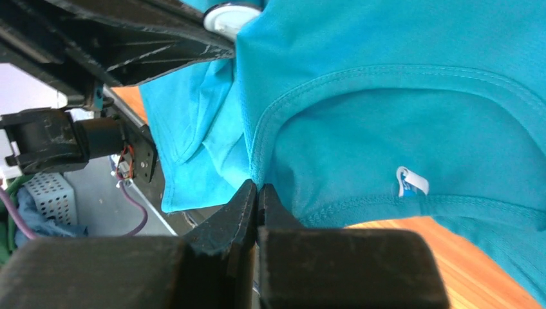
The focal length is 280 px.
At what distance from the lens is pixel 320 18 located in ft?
0.498

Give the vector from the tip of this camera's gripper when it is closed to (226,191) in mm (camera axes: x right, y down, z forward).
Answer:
(-45, 27, 177)

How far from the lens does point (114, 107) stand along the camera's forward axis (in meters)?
0.464

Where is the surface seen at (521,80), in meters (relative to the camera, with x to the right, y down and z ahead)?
(0.128, -0.037, 0.140)

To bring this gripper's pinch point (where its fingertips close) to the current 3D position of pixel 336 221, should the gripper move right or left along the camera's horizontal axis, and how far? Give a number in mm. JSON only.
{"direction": "right", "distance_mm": 42}

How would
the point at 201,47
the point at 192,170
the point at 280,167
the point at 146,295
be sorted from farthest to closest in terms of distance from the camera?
the point at 192,170 → the point at 201,47 → the point at 280,167 → the point at 146,295

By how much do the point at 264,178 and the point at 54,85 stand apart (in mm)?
129

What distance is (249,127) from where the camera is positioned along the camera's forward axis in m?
0.142

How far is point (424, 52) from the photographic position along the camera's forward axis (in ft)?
0.507

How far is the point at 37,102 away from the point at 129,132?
1.191 ft

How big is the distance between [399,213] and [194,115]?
0.247 meters

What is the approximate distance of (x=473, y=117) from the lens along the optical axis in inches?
6.00

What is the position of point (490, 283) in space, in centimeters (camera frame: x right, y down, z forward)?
(14.9, 8.8, 18.5)

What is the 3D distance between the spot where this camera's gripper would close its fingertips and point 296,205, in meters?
0.023

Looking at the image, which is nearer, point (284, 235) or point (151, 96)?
point (284, 235)

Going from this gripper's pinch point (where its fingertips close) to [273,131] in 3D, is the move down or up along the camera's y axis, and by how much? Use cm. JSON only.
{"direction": "up", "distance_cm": 2.9}

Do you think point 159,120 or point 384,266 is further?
point 159,120

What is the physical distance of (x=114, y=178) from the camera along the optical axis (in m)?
0.534

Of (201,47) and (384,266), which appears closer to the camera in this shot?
(384,266)

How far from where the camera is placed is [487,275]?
185mm

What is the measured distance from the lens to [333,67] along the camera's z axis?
6.26 inches

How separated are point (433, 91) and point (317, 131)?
70 mm

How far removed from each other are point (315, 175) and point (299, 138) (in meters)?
0.023

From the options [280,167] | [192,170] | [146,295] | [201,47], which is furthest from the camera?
[192,170]

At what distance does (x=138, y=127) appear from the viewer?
0.438 metres

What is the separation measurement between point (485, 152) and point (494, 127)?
14 millimetres

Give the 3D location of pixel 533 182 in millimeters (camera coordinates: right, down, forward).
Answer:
(142, 16, 148)
